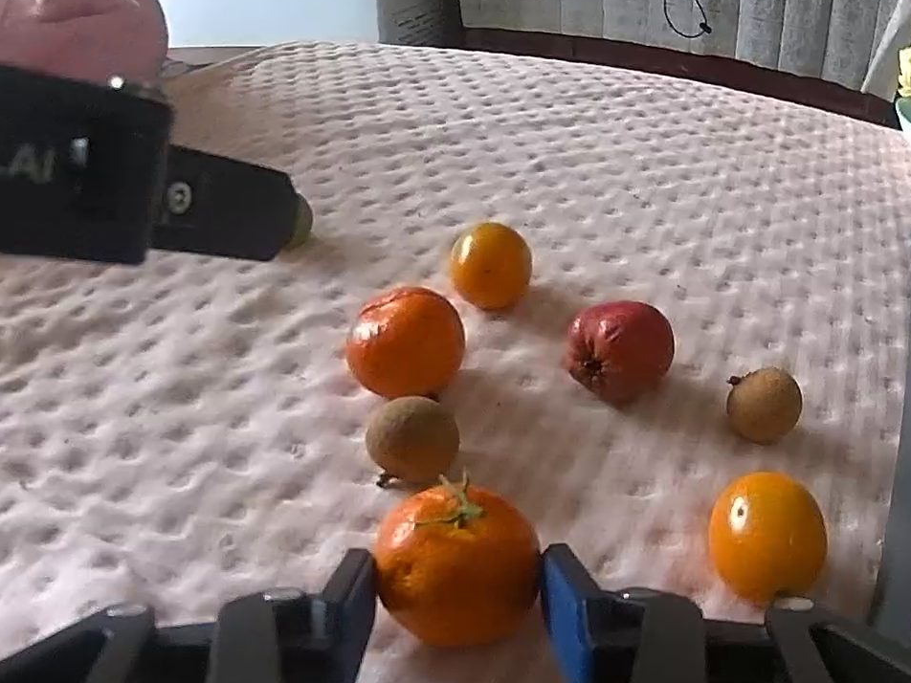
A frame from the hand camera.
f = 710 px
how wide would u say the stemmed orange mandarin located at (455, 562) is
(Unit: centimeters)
3.5 centimeters or so.
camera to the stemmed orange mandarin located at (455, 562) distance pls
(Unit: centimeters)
13.5 centimeters from the camera.
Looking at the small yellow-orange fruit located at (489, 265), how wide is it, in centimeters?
Around 3.3 centimeters across.
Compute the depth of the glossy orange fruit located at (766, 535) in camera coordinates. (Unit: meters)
I'd say 0.161 meters.
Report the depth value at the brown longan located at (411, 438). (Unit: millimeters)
It's roughly 201 millimeters from the lens.
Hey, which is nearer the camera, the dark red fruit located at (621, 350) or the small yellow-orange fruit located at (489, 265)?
The dark red fruit is closest.
